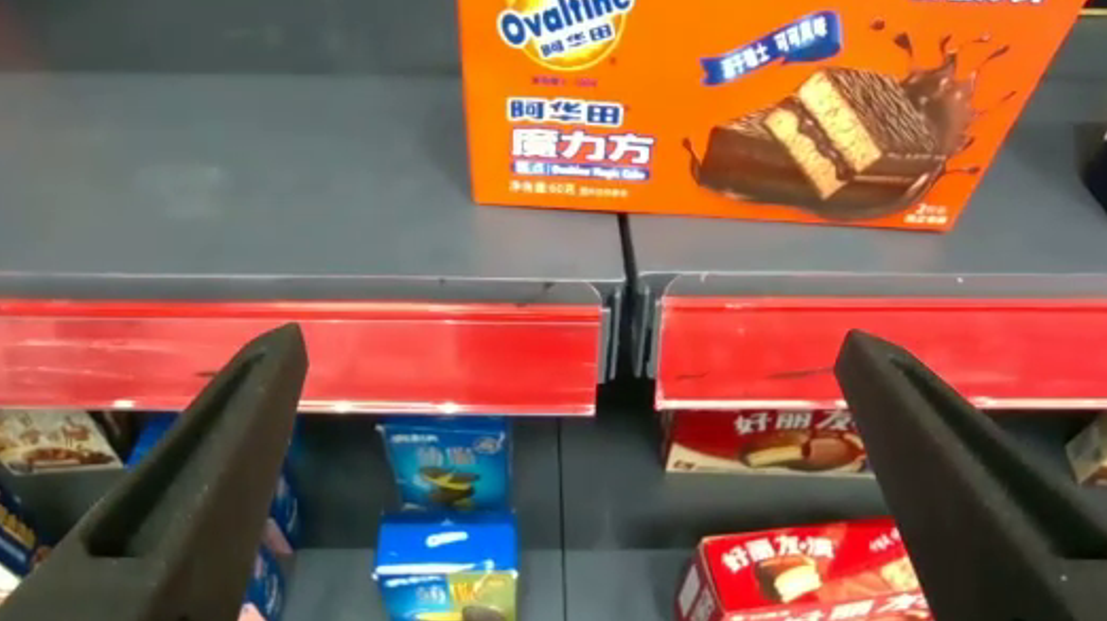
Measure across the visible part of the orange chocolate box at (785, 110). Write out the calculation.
Physical span: about 18.2 cm
Endpoints: (465, 110), (1023, 110)
Span in the image = 1023 - 465 = 558 px
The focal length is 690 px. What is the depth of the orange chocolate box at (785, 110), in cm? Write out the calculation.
Distance from the camera = focal length * physical span / span in the image = 690 * 18.2 / 558 = 22.5 cm
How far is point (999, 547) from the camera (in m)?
0.083
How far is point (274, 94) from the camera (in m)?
0.321
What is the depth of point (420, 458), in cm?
56.3
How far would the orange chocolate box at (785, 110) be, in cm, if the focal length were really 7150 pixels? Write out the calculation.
Distance from the camera = focal length * physical span / span in the image = 7150 * 18.2 / 558 = 233.2 cm
